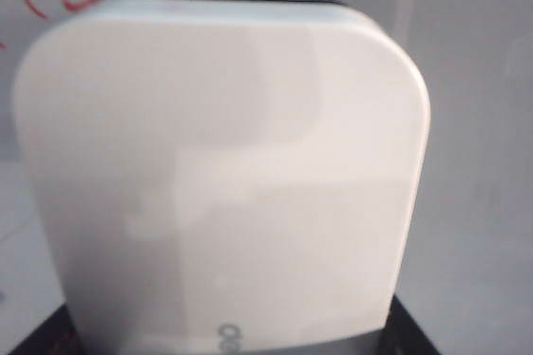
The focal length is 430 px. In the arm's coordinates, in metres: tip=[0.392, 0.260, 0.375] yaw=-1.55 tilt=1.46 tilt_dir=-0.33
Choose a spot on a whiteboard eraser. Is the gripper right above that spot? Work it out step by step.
Whiteboard eraser: at (222, 150)
Where the gripper would land: (237, 293)
Error right in the picture: about -0.037 m
Error up in the picture: about 0.012 m
Picture right, in the arm's axes = (cos(yaw), sin(yaw)) = (cos(-1.55), sin(-1.55)) = (0.021, -1.000)
Picture up, in the arm's axes = (-sin(yaw), cos(yaw)) = (1.000, 0.021)
Move = error right * picture right + error up * picture up = -0.037 * (0.021, -1.000) + 0.012 * (1.000, 0.021) = (0.011, 0.037) m
Goal = tip + move = (0.392, 0.260) + (0.011, 0.037) = (0.403, 0.297) m
Distance to move = sqrt(0.011^2 + 0.037^2) = 0.039 m
Lined up (within 0.02 m)? 0.039 >= 0.02, so no
